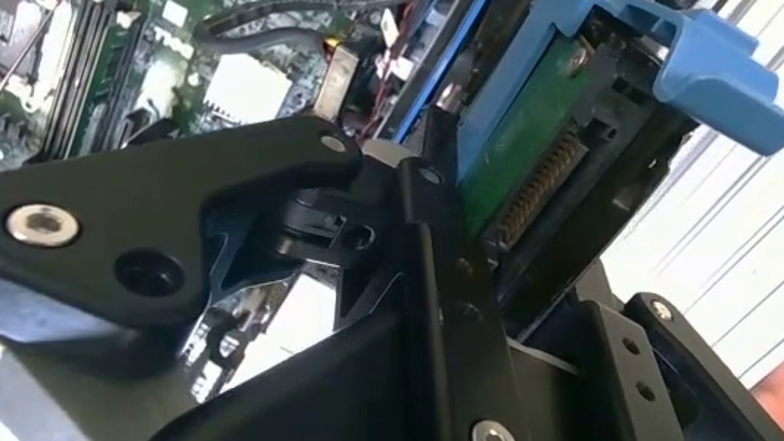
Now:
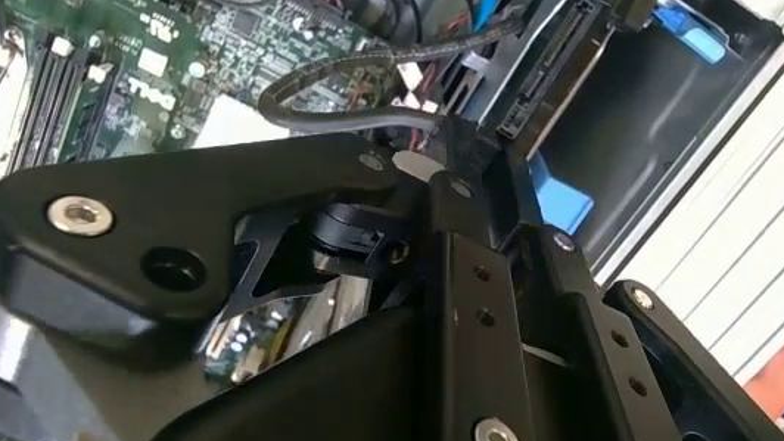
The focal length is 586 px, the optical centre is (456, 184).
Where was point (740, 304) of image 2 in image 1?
[745, 303]
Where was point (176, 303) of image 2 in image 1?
on the gripper
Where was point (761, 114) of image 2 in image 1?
hidden
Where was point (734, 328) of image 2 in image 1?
[738, 327]
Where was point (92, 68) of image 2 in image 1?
[119, 14]
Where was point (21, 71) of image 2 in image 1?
[67, 15]
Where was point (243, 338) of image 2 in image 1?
hidden
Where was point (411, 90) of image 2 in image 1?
[389, 49]
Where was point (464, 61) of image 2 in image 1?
[428, 19]
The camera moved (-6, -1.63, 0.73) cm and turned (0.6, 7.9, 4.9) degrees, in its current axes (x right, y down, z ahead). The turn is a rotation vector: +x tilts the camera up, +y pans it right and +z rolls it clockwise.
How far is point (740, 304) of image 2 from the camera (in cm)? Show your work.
Same point in image 1: (745, 303)
Lens distortion: small
Corrected for the turn = (745, 303) rotated by (-0.6, -7.9, -4.9) degrees = (660, 282)
Shift in x = 660 − 740 = -80 px
Pixels from centre = 660 − 456 = 204 px
Depth = (focal length × move right − pixels from centre × move ahead) / shift = (586 × (-6) − 204 × 0.73) / (-80) = (-3516 − 148.92) / (-80) = -3664.92 / (-80) = 45.8 cm
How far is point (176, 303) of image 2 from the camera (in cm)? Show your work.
Same point in image 1: it moves with the camera, so can't triangulate
Depth by eye ≈ 6.6 cm
